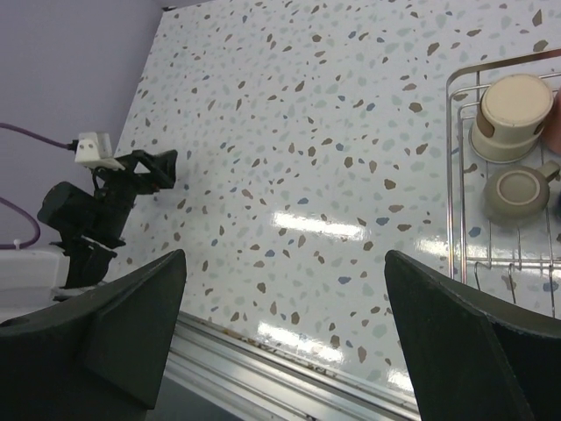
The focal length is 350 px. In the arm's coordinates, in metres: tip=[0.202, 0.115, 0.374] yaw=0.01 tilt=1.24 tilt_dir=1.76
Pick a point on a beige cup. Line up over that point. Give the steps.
Beige cup: at (514, 105)
Going straight down, the gripper lands at: (413, 305)
Error right in the image: about 0.142 m
Error up in the image: about 0.192 m
Image right, in the arm's axes = (cos(yaw), sin(yaw)) = (cos(0.01), sin(0.01)) = (1.000, 0.010)
Image up, in the arm's axes = (-sin(yaw), cos(yaw)) = (-0.010, 1.000)
Move = error right * image right + error up * image up = 0.142 * (1.000, 0.010) + 0.192 * (-0.010, 1.000) = (0.140, 0.193) m
Target = tip + move = (0.202, 0.115) + (0.140, 0.193) = (0.342, 0.308) m
Length of the move = sqrt(0.140^2 + 0.193^2) = 0.238 m
Lined up already (within 0.02 m)? 0.238 >= 0.02, so no
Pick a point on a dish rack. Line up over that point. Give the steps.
Dish rack: at (484, 250)
Going straight down, the gripper lands at: (413, 305)
Error right in the image: about 0.095 m
Error up in the image: about 0.065 m
Image right, in the arm's axes = (cos(yaw), sin(yaw)) = (cos(0.01), sin(0.01)) = (1.000, 0.010)
Image up, in the arm's axes = (-sin(yaw), cos(yaw)) = (-0.010, 1.000)
Move = error right * image right + error up * image up = 0.095 * (1.000, 0.010) + 0.065 * (-0.010, 1.000) = (0.094, 0.066) m
Target = tip + move = (0.202, 0.115) + (0.094, 0.066) = (0.296, 0.181) m
Length of the move = sqrt(0.094^2 + 0.066^2) = 0.115 m
Lined up already (within 0.02 m)? 0.115 >= 0.02, so no
